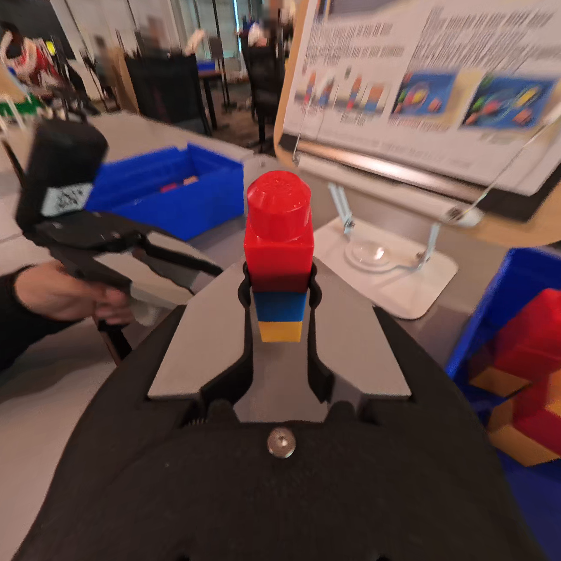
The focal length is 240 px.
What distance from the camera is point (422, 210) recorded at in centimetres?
21.2

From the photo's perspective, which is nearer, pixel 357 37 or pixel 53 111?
pixel 357 37

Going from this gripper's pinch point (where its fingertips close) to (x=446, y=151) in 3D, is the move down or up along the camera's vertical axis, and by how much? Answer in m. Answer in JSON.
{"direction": "up", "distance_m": 0.099}

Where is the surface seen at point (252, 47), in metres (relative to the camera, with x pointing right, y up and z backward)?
(-0.263, 2.197, -2.222)

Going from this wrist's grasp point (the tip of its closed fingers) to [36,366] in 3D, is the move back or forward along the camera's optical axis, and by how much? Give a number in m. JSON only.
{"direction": "forward", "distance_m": 0.123}

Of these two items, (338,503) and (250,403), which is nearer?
(338,503)

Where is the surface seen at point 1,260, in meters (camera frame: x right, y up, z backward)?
(-0.500, 0.036, -0.422)

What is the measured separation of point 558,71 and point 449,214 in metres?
0.104

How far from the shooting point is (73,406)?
0.242 meters

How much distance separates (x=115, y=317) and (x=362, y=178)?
30.2 centimetres

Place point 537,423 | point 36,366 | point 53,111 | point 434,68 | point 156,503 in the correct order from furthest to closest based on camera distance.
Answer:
point 53,111, point 36,366, point 434,68, point 537,423, point 156,503

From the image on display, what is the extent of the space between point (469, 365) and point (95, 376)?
0.411 metres

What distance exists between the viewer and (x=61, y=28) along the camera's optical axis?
13.945 ft

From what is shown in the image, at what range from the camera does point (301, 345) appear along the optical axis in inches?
11.21

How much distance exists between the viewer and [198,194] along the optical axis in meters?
0.404

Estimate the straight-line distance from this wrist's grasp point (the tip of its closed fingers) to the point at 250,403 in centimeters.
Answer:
16.8

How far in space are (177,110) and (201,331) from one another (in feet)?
7.037

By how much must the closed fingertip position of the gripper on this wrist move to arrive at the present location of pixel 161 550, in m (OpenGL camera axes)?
(-0.018, -0.057, 0.116)

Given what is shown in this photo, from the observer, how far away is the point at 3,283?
0.698ft

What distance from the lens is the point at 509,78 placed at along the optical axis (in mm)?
175

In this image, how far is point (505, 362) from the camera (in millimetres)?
206

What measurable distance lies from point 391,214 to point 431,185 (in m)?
0.291

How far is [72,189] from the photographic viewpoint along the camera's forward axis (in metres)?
0.205

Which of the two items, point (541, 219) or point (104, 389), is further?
point (541, 219)

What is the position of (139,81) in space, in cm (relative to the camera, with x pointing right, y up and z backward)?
(-86.6, 122.0, -144.4)

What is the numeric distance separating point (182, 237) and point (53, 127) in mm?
268

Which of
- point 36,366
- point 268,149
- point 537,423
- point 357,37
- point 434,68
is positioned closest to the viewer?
point 537,423
